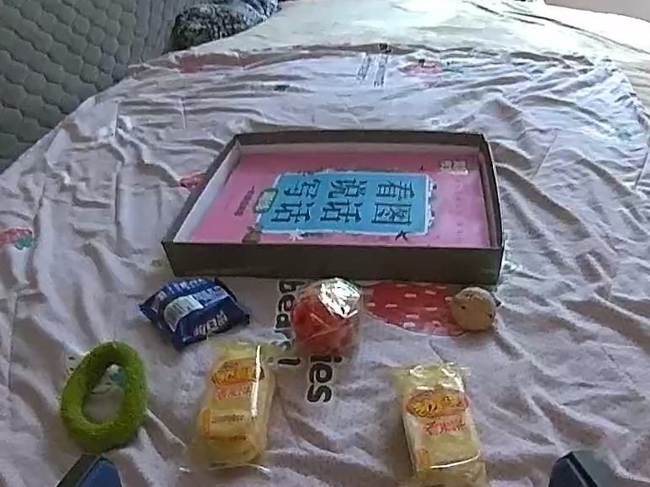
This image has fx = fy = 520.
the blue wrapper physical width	0.07m
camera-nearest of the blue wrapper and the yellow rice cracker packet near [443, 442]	the yellow rice cracker packet
